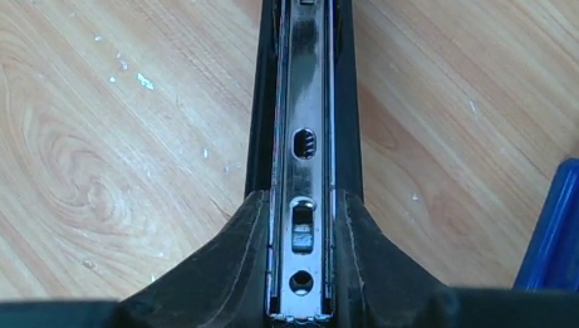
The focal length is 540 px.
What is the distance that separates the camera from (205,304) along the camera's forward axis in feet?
0.256

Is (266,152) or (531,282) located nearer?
(266,152)

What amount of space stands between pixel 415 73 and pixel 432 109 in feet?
0.051

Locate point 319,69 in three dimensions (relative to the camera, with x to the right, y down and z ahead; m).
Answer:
(0.008, -0.026, 0.148)

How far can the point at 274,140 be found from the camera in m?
0.144

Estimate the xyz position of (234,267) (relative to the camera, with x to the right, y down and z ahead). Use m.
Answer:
(-0.010, 0.018, 0.095)

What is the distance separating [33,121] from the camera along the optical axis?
0.222 meters

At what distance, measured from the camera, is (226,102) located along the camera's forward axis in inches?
8.36

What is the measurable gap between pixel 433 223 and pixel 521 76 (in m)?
0.064

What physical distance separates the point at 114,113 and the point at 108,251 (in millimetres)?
55

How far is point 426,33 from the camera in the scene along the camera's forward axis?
0.667 feet

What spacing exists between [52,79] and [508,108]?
0.594 ft

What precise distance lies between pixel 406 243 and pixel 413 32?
0.264ft

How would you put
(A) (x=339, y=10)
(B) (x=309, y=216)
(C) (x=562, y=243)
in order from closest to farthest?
(B) (x=309, y=216) → (A) (x=339, y=10) → (C) (x=562, y=243)

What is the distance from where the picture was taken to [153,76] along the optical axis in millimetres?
216

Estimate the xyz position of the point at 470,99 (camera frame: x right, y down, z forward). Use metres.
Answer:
(0.068, -0.024, 0.201)

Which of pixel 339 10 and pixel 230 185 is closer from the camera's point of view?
pixel 339 10

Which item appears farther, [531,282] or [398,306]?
[531,282]

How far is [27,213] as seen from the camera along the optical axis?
0.222 m

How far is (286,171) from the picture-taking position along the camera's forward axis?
0.448 feet

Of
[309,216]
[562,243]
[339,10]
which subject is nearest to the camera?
[309,216]

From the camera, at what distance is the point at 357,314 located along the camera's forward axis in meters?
0.084

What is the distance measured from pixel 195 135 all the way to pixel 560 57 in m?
0.142
